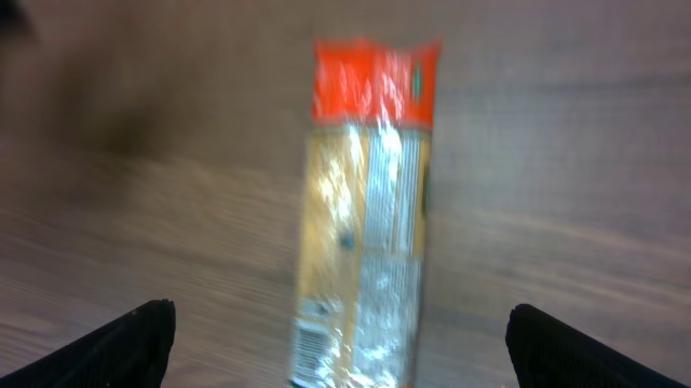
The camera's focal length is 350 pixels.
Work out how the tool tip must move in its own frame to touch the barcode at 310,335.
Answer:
0.022 metres left; 0.111 metres down; 0.098 metres forward.
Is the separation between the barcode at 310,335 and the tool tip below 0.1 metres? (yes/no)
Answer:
No.
